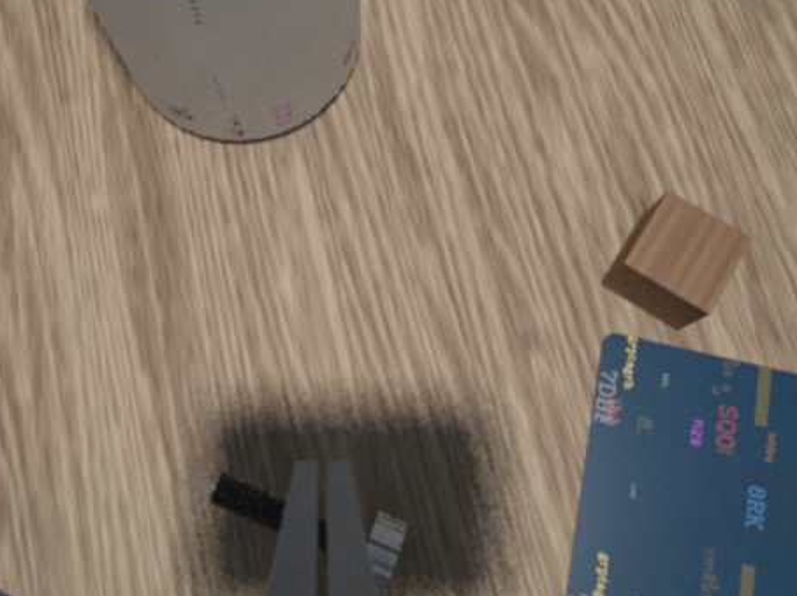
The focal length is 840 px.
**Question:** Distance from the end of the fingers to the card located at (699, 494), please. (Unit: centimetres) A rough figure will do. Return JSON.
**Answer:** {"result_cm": 13}

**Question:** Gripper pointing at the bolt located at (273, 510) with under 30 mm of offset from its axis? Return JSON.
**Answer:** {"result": false}

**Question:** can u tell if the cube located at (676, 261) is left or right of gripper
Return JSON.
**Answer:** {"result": "right"}

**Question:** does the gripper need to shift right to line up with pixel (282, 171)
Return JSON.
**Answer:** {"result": false}

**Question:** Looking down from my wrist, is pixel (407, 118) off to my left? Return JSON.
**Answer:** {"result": false}

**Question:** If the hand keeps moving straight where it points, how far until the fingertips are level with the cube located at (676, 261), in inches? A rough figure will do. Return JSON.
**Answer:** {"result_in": 4}

